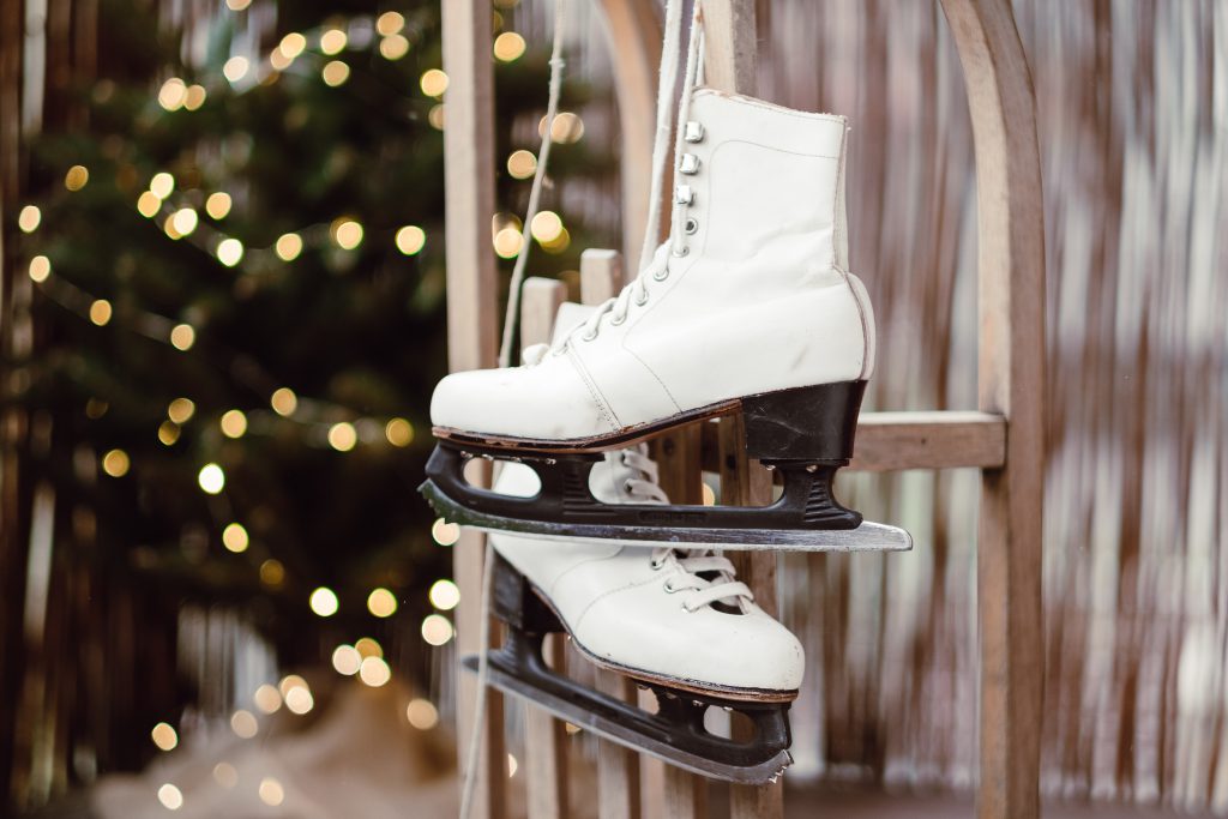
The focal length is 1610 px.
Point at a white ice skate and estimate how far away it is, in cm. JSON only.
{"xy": [646, 634], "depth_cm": 94.2}
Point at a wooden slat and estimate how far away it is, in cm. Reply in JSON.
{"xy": [928, 441], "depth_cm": 111.5}
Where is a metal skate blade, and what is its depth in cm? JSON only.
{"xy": [678, 535], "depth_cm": 93.5}
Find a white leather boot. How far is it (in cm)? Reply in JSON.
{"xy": [700, 299], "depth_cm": 93.2}
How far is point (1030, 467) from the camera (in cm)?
113.2
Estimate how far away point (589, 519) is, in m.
0.970
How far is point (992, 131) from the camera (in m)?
1.097
